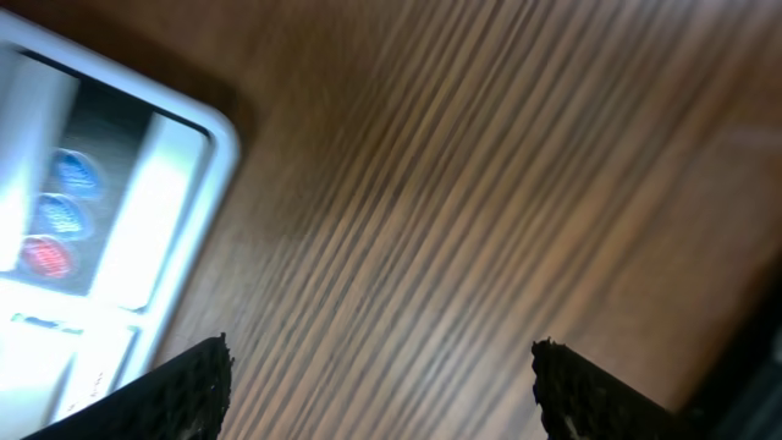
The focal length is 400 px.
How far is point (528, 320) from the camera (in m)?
0.184
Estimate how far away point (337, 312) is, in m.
0.166
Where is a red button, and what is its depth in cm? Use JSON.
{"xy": [47, 258], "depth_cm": 12.3}
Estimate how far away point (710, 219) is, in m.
0.187
